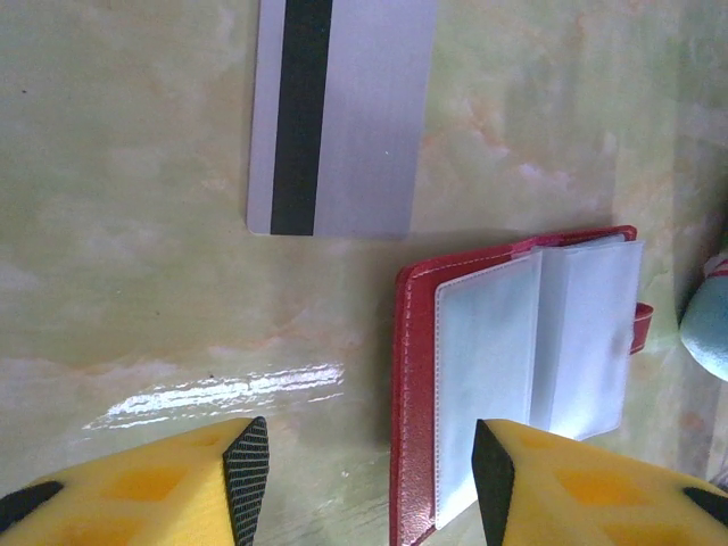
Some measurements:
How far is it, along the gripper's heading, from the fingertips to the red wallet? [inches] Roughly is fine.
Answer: 2 inches
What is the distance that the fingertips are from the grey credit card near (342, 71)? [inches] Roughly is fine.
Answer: 3 inches
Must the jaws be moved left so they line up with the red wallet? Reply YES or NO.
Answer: NO
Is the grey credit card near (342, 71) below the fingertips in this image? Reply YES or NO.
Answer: NO
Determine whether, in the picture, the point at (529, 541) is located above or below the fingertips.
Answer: below
